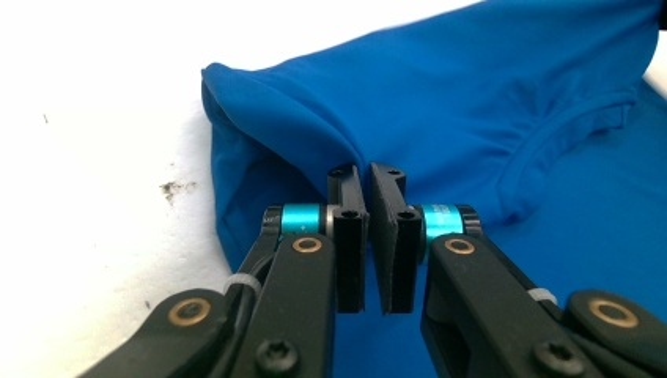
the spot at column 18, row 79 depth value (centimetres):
14.4
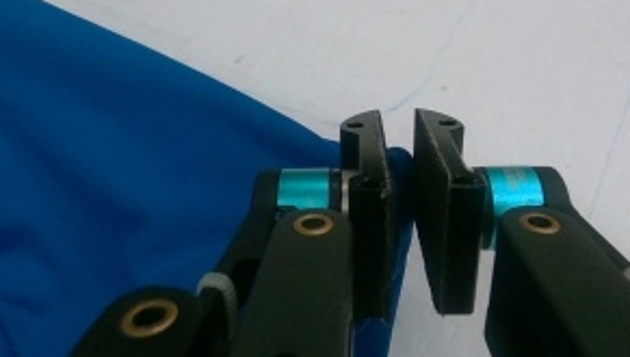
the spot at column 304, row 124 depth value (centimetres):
17.9
